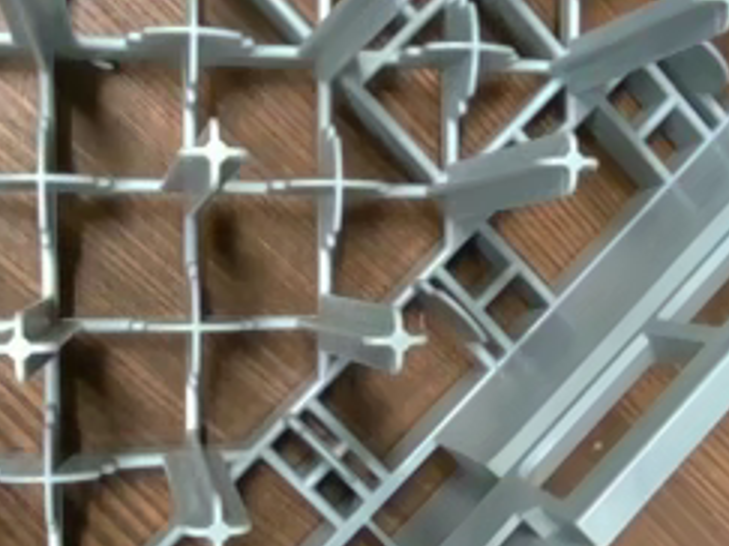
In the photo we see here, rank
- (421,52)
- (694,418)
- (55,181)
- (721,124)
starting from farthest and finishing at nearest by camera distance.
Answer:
(721,124) → (421,52) → (55,181) → (694,418)

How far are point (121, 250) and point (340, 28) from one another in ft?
0.298

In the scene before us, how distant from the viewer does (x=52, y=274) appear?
0.254 metres

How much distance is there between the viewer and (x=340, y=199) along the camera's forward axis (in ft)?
0.841

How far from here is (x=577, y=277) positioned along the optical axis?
0.965 ft

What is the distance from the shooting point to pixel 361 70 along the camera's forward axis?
10.91 inches

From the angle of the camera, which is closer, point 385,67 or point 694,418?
point 694,418

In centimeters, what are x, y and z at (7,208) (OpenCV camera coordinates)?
(-9.8, -1.7, 26.9)

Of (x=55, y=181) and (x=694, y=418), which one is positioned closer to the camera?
(x=694, y=418)

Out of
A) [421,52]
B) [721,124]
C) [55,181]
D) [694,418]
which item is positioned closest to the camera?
[694,418]

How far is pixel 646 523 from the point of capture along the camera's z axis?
315 mm

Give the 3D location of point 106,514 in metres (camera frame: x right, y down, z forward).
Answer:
(-0.073, 0.068, 0.271)

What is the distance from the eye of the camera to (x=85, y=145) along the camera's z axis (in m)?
0.274

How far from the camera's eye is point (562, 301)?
0.289m

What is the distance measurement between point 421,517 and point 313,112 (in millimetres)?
121

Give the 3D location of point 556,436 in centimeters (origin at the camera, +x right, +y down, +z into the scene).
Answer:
(4.7, 4.0, 23.5)

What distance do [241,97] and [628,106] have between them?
116mm

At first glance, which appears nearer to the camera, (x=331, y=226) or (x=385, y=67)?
(x=331, y=226)

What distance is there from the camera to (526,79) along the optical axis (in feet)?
0.963

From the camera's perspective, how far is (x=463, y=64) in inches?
10.53

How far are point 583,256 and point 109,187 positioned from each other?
0.468ft

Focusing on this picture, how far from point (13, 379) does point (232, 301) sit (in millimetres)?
65

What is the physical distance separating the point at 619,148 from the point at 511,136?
1.40 inches
